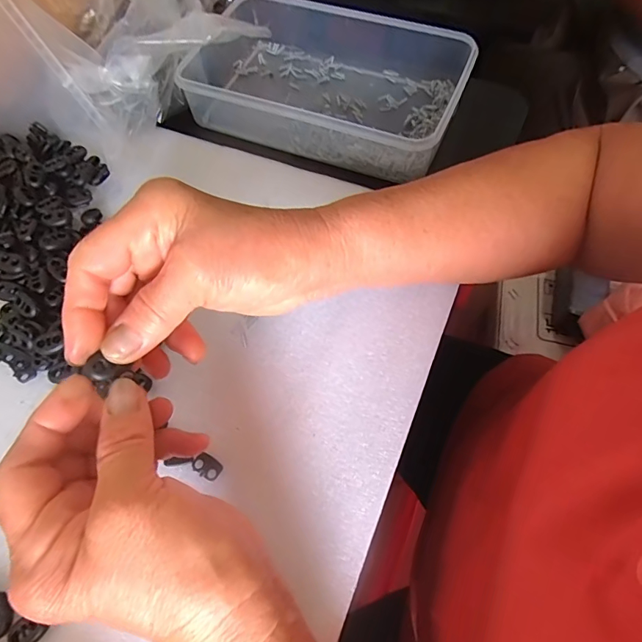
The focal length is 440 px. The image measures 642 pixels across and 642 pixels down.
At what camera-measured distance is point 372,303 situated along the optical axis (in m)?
0.315

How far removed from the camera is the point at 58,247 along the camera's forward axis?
1.093ft

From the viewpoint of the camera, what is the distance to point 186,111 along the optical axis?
1.348 feet

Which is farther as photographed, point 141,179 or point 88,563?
point 141,179

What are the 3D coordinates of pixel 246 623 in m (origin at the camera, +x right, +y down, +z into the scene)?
(-0.029, 0.119, 0.172)

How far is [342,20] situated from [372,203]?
0.929 feet

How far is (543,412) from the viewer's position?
10.24 inches

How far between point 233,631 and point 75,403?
0.388 ft

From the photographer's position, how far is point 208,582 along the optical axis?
6.65 inches

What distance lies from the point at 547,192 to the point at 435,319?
4.17 inches

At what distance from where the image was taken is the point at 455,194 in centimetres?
26.3

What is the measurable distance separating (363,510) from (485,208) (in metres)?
0.192

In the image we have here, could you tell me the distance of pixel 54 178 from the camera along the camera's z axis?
0.355 m

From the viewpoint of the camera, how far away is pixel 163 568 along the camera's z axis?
0.543 feet

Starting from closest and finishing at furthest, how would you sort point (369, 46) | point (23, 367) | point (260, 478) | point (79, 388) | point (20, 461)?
point (20, 461) < point (79, 388) < point (260, 478) < point (23, 367) < point (369, 46)

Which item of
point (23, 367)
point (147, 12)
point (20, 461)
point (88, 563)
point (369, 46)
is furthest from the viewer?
point (369, 46)

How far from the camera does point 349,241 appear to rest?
231 mm

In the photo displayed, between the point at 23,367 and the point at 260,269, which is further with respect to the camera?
the point at 23,367

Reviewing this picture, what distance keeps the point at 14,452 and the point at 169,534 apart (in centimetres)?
7.7

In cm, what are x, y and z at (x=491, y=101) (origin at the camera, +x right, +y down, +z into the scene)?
(17.3, -22.2, 44.4)

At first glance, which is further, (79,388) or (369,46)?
(369,46)

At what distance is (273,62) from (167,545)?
17.88 inches

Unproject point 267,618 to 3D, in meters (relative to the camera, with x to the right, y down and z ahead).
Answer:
(-0.022, 0.121, 0.179)
